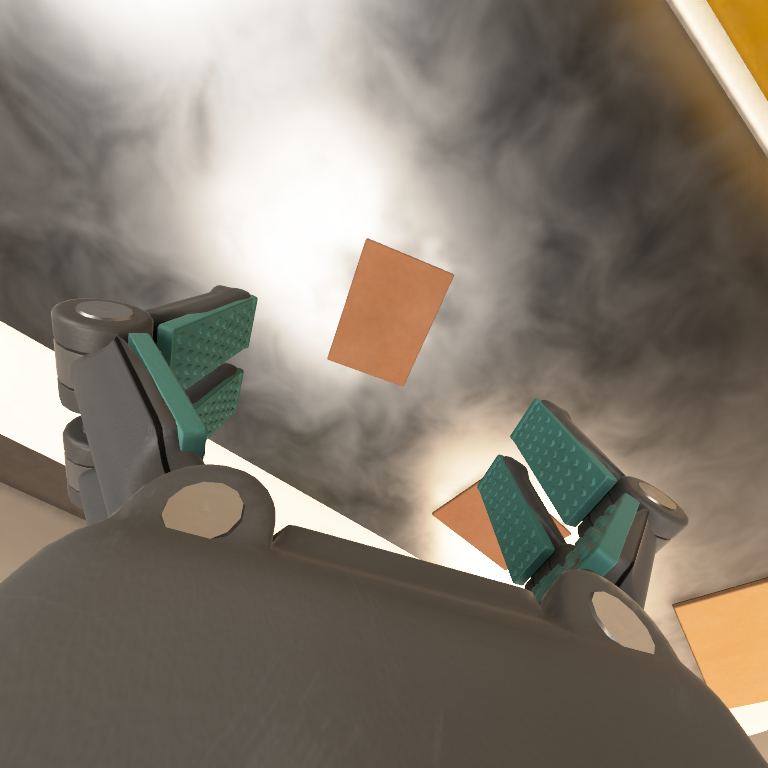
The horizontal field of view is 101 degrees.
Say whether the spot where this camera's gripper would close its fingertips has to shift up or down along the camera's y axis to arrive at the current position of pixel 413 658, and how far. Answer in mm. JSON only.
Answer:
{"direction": "down", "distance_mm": 17}

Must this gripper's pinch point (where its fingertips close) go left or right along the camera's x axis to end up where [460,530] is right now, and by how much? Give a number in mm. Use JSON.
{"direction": "right", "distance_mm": 85}

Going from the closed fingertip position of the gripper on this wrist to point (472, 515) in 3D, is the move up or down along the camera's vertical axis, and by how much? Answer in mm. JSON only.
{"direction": "down", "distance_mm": 132}

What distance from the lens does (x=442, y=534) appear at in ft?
1.163

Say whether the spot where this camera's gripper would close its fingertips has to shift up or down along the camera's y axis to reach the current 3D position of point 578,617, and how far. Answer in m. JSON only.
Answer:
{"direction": "down", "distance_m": 0.022}

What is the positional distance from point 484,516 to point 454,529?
36mm

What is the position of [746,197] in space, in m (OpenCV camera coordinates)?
(0.242, -0.125, 0.209)

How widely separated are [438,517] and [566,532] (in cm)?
14.2

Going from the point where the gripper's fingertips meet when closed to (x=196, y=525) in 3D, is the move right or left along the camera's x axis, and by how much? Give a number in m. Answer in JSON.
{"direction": "left", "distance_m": 0.019}

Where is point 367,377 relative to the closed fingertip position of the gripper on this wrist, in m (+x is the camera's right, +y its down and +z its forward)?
(-0.014, -0.014, 0.144)

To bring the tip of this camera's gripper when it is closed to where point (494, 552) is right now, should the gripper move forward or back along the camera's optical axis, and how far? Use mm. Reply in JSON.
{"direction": "forward", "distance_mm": 230}

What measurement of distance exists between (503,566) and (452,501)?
0.122 meters

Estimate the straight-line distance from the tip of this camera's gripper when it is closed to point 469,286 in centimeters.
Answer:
15.2

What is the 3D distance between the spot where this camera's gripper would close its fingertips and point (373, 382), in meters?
0.147

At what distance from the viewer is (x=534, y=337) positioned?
254 millimetres

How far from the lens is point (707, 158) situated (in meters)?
0.201

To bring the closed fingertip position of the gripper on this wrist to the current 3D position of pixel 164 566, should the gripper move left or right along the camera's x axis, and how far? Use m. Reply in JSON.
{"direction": "left", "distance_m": 0.019}

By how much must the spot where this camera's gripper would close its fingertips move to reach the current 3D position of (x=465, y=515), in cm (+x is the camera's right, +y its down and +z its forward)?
(8.8, 13.2, 20.6)

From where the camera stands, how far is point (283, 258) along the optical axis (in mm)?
233

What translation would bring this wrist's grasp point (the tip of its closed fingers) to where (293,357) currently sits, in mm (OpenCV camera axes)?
(-76, -31, 138)
